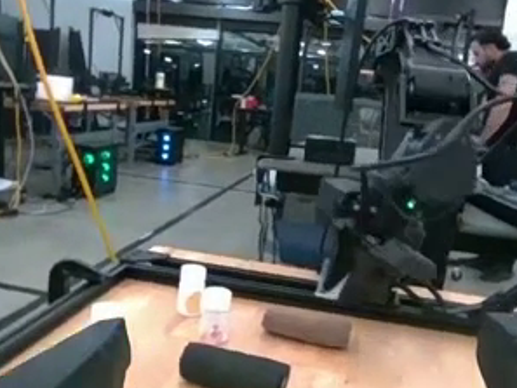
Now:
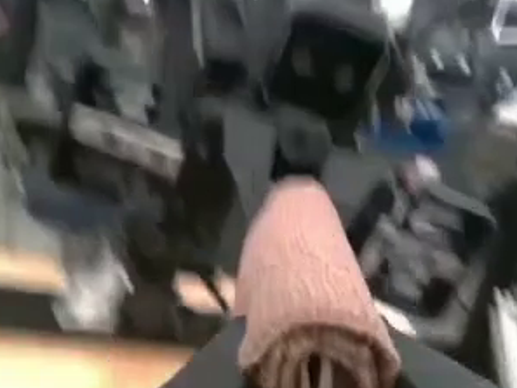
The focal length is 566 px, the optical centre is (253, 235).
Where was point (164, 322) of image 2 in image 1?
[390, 301]
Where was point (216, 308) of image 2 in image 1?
[429, 293]
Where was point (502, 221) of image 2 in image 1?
out of view
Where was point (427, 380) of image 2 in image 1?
on the gripper
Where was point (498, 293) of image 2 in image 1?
out of view
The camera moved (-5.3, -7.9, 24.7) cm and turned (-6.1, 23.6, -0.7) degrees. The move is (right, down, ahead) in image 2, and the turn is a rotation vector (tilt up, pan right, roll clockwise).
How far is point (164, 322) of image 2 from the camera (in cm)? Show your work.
In image 1: (390, 301)
Lens distortion: small
Corrected for the turn = (390, 301) rotated by (6.1, -23.6, 0.7) degrees = (152, 239)
Parallax in y = 239 - 322 = -83 px
Pixels from centre = 239 - 235 = 4 px
Depth = (focal length * move down - pixels from centre * move ahead) / parallax = (566 * (-7.9) - 4 * 24.7) / (-83) = (-4471.4 - 98.8) / (-83) = -4570.2 / (-83) = 55.1 cm
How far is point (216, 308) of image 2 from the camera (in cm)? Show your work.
In image 1: (429, 293)
Lens distortion: small
Corrected for the turn = (429, 293) rotated by (6.1, -23.6, 0.7) degrees = (189, 231)
Parallax in y = 231 - 308 = -77 px
Pixels from centre = 231 - 235 = -4 px
Depth = (focal length * move down - pixels from centre * move ahead) / parallax = (566 * (-7.9) - (-4) * 24.7) / (-77) = (-4471.4 - (-98.8)) / (-77) = -4372.6 / (-77) = 56.8 cm
